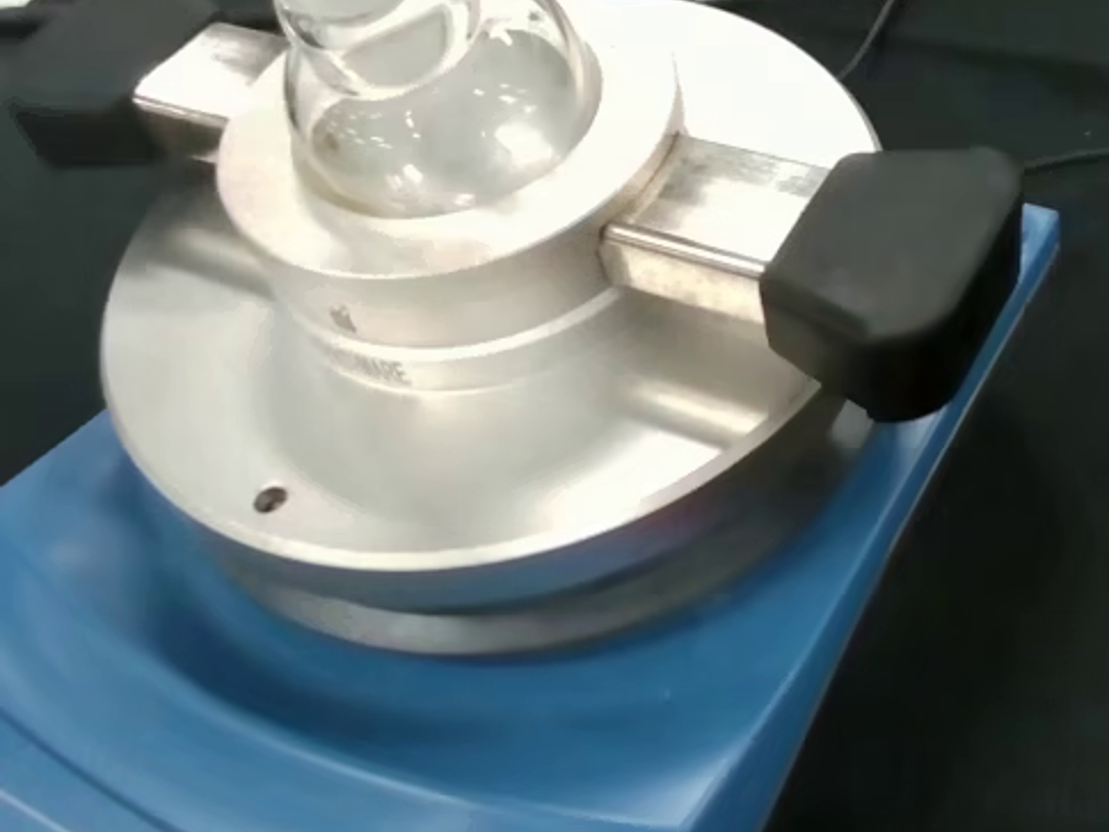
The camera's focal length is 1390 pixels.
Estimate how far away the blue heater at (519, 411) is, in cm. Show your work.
True span ≈ 15.2 cm
Edge pixels: (108, 411), (966, 411)
Span in the image = 966 − 108 = 858 px
Distance = focal length × true span / span in the image = 1390 × 15.2 / 858 = 24.6 cm
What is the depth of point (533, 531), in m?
0.21
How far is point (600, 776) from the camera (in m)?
0.22
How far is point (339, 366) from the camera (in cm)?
23.4
